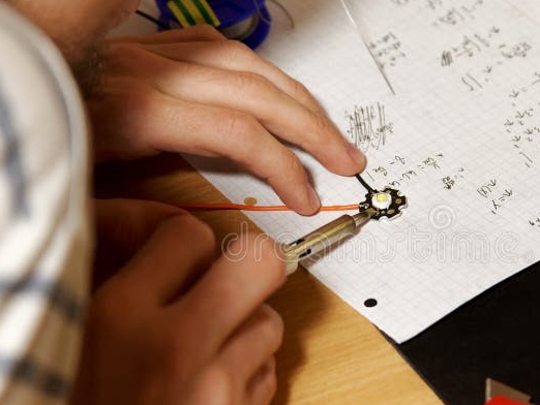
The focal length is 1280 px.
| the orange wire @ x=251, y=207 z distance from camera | 62.0 centimeters |
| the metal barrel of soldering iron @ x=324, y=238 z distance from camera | 57.9 centimeters |
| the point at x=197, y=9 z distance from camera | 68.5 centimeters |
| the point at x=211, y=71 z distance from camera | 62.7 centimeters |
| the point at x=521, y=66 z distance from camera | 67.4 centimeters |
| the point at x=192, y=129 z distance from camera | 60.8 centimeters |
